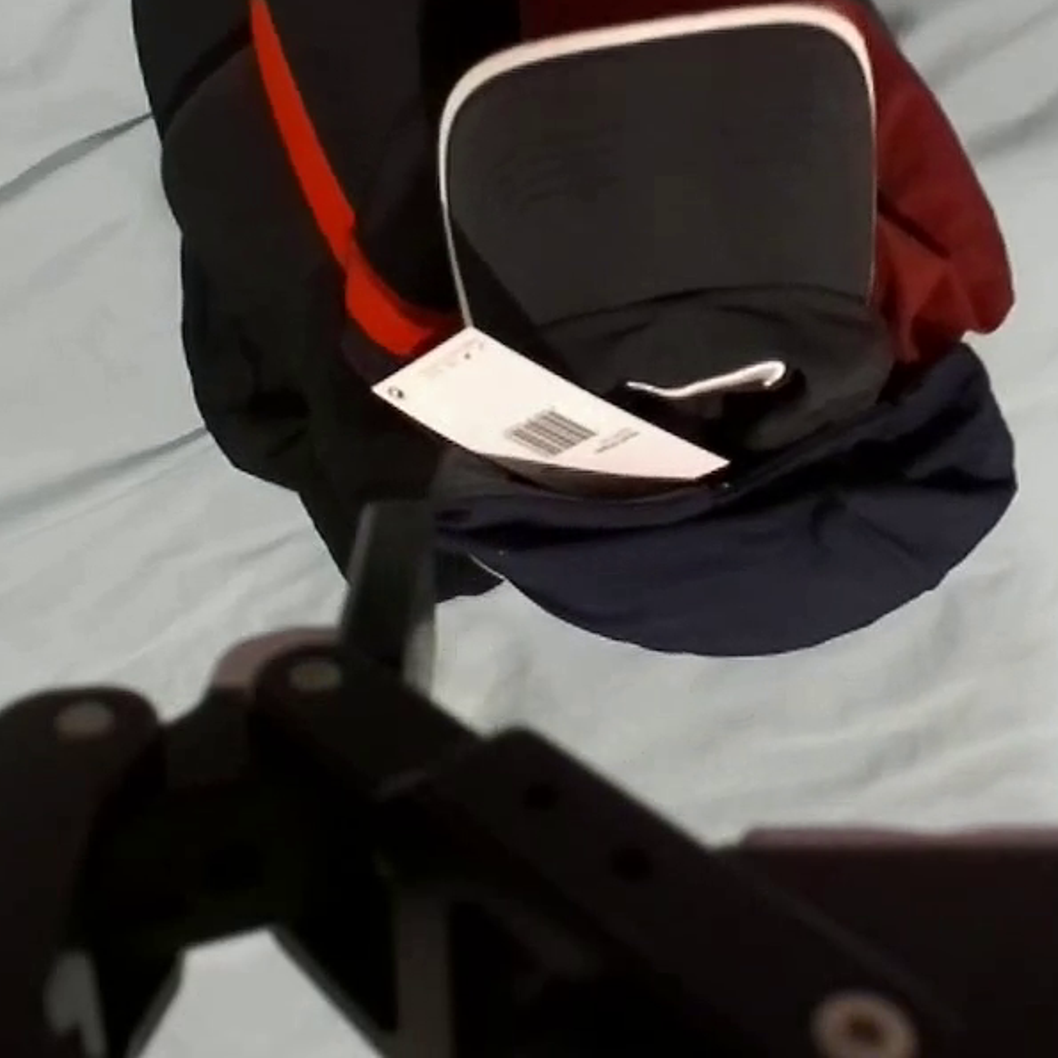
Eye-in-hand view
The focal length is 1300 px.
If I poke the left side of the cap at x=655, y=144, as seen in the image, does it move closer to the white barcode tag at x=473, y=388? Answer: No.
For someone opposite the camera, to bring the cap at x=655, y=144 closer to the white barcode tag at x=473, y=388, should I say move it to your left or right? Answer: Right.
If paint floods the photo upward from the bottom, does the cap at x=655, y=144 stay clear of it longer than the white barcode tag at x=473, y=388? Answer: Yes.
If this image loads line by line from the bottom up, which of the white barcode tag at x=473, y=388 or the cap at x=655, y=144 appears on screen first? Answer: The white barcode tag.
